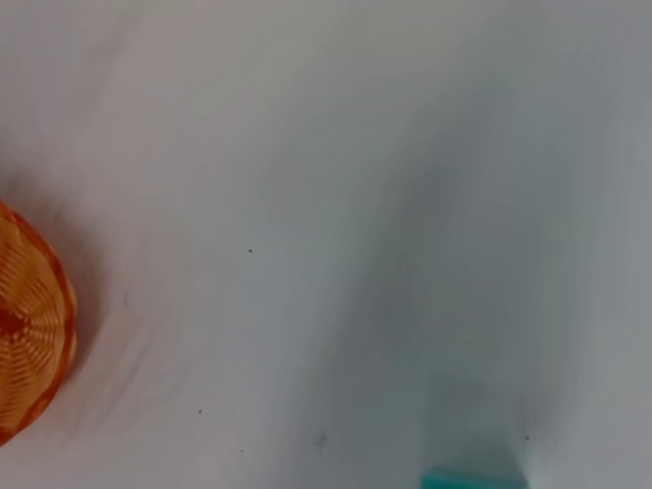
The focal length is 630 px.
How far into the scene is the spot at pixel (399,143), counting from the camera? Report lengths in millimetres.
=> It's roughly 309 millimetres from the lens.
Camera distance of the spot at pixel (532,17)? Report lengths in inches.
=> The depth is 12.2 inches.
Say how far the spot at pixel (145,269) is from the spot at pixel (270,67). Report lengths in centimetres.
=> It comes to 12.1 centimetres.
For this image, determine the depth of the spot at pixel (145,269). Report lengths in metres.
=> It's roughly 0.317 metres from the lens.
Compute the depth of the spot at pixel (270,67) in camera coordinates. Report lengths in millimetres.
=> About 327 millimetres from the camera.
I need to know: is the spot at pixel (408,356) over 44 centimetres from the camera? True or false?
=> False.
